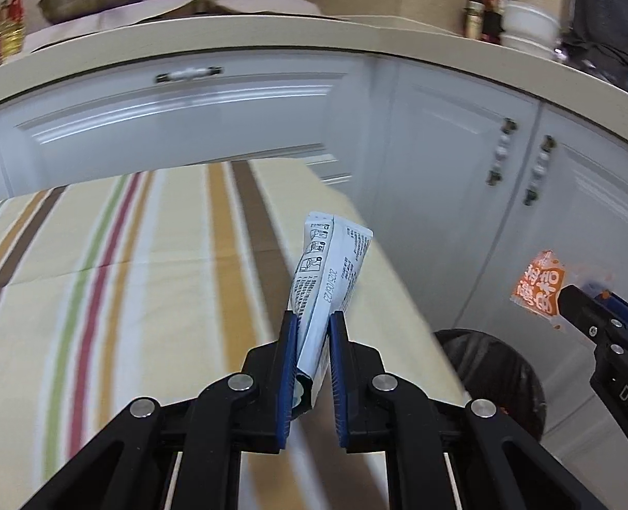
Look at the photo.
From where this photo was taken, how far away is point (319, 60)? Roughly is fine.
I'd say 56 cm.
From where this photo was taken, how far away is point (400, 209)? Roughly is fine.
I'd say 73 cm.
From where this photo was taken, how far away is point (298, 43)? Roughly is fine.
I'd say 51 cm.
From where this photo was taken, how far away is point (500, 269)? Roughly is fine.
I'd say 52 cm.
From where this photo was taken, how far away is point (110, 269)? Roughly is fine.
I'd say 24 cm.
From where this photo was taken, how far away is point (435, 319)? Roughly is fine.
I'd say 72 cm.
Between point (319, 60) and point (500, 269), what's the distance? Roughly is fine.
54 cm
